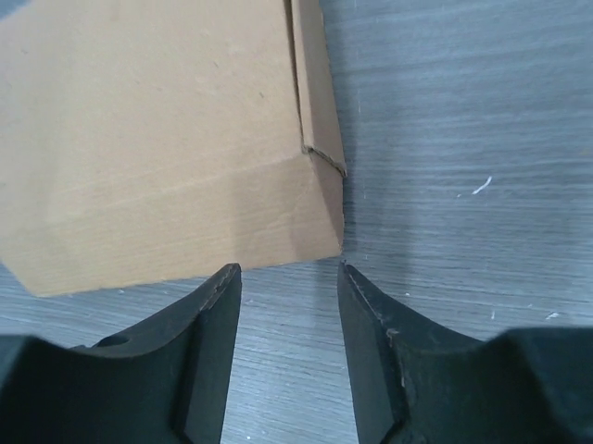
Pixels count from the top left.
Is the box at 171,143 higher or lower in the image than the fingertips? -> The box at 171,143 is higher in the image.
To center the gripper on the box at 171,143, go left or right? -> Left for the box at 171,143.
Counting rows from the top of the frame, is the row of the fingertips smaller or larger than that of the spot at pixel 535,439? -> The row number is smaller for the fingertips.
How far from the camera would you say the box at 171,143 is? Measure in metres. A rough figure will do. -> I'd estimate 0.20 m.
